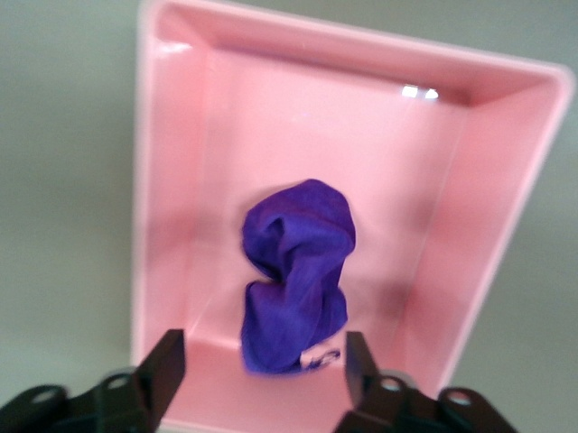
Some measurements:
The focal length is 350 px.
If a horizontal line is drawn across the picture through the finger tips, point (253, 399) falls below it.
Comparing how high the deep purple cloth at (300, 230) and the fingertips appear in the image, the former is higher.
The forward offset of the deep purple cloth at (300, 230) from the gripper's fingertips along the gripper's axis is 4.8 in.
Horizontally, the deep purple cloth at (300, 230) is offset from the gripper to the right.
